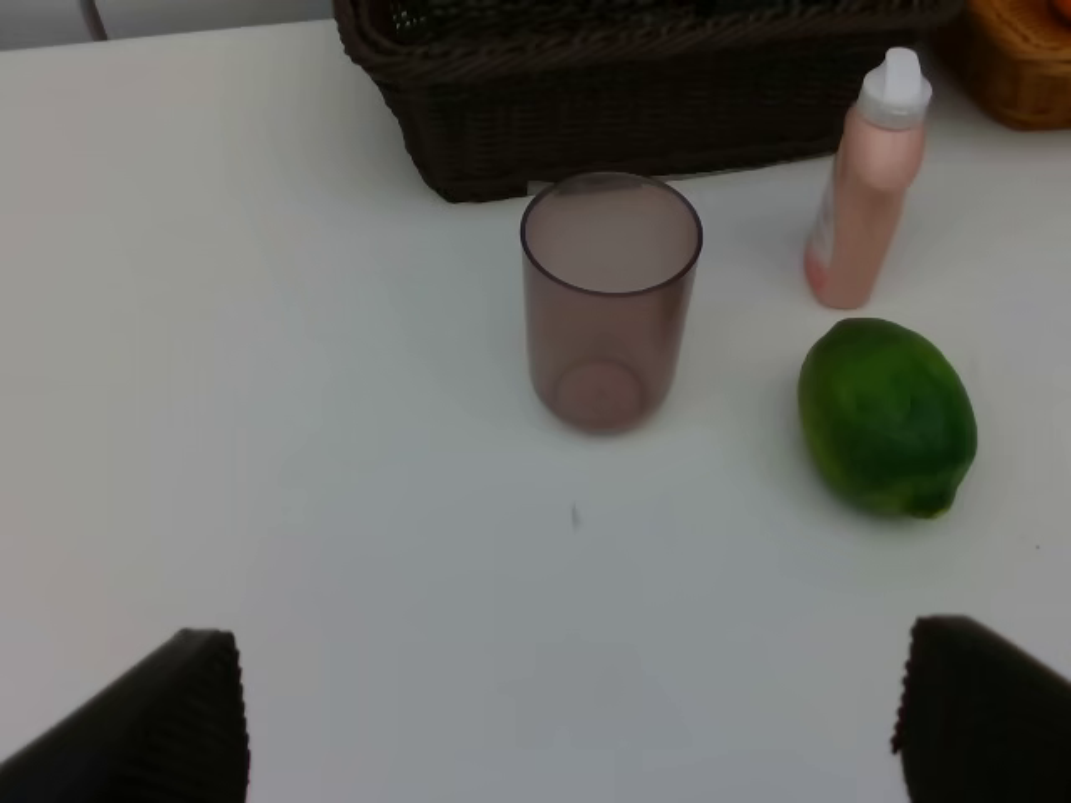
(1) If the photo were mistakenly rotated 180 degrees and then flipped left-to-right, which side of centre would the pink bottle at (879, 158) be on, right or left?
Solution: Right.
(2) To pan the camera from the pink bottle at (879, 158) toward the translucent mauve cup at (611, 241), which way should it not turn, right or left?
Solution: Right.
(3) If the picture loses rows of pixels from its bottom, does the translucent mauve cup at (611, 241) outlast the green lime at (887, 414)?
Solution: Yes.
